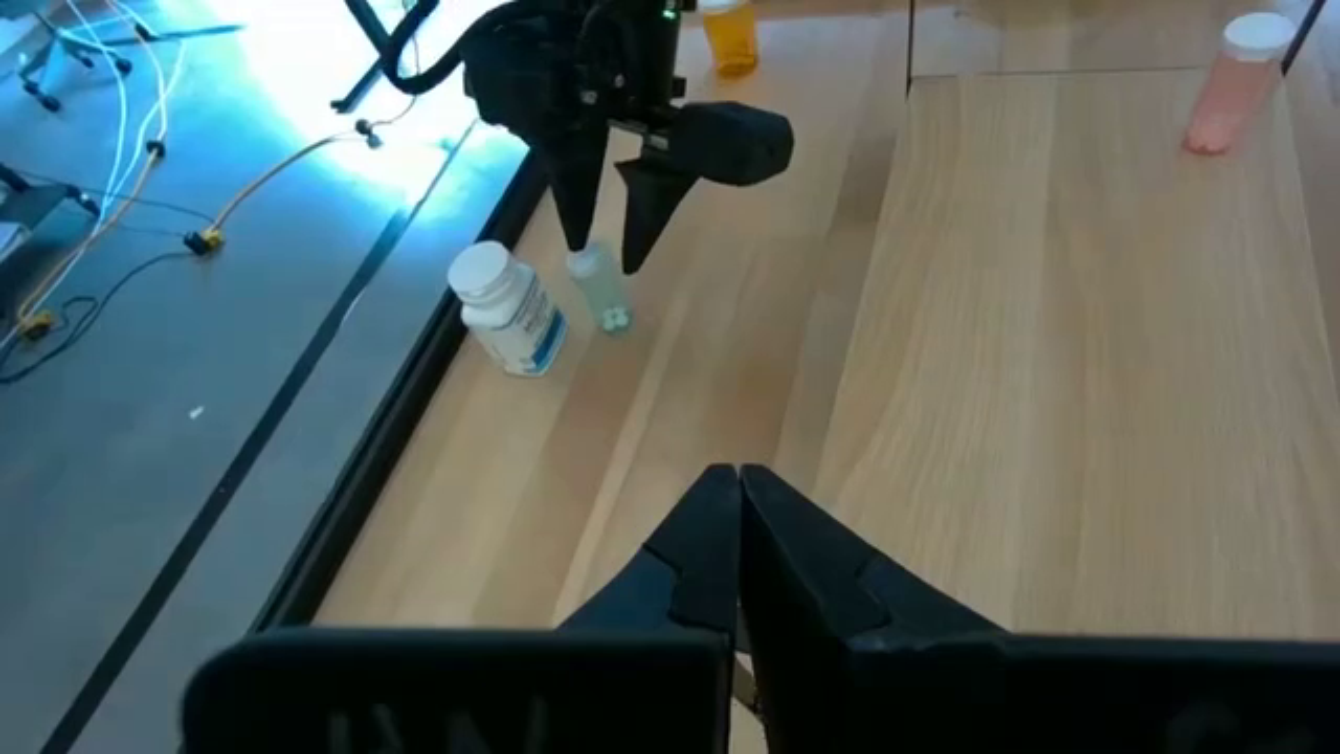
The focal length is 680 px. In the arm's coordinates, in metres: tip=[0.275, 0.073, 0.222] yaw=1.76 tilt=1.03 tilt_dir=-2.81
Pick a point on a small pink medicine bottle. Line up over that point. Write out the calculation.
Small pink medicine bottle: at (1259, 34)
Where the gripper would land: (821, 733)
Offset right in the image ≈ 0.240 m
Offset up in the image ≈ 0.266 m
Image right, in the arm's axes = (cos(yaw), sin(yaw)) = (cos(1.76), sin(1.76)) = (-0.188, 0.982)
Image up, in the arm's axes = (-sin(yaw), cos(yaw)) = (-0.982, -0.188)
Move = offset right × image right + offset up × image up = 0.240 × (-0.188, 0.982) + 0.266 × (-0.982, -0.188) = (-0.306, 0.186) m
New position = tip + move = (0.275, 0.073) + (-0.306, 0.186) = (-0.031, 0.259) m
Distance to move = √((-0.306)² + 0.186²) = 0.358 m
Already lined up (within 0.02 m)? 0.358 ≥ 0.02, so no
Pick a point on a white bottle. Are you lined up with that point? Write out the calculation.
White bottle: at (514, 321)
Where the gripper would land: (821, 733)
Offset right in the image ≈ -0.153 m
Offset up in the image ≈ 0.229 m
Image right, in the arm's axes = (cos(yaw), sin(yaw)) = (cos(1.76), sin(1.76)) = (-0.188, 0.982)
Image up, in the arm's axes = (-sin(yaw), cos(yaw)) = (-0.982, -0.188)
Move = offset right × image right + offset up × image up = -0.153 × (-0.188, 0.982) + 0.229 × (-0.982, -0.188) = (-0.196, -0.193) m
New position = tip + move = (0.275, 0.073) + (-0.196, -0.193) = (0.079, -0.120) m
Distance to move = √((-0.196)² + (-0.193)²) = 0.275 m
Lined up (within 0.02 m)? 0.275 ≥ 0.02, so no
